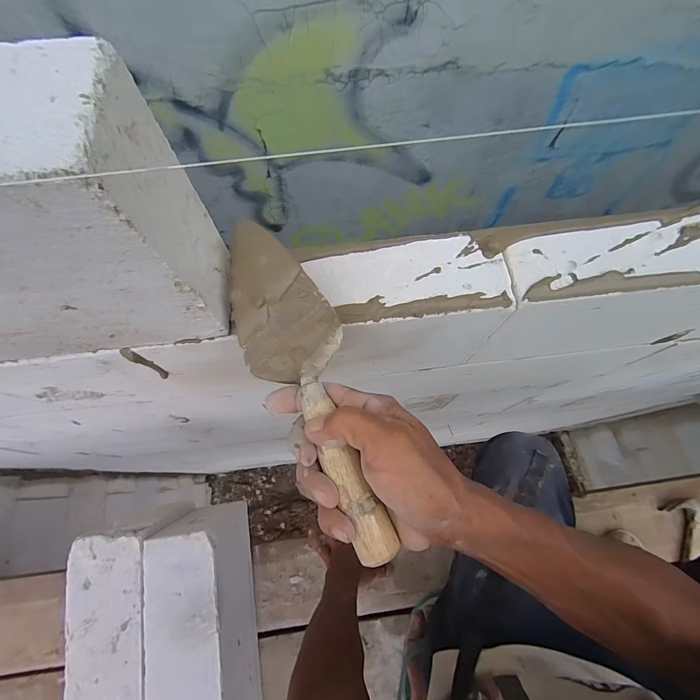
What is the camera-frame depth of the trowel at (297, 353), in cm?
27.3
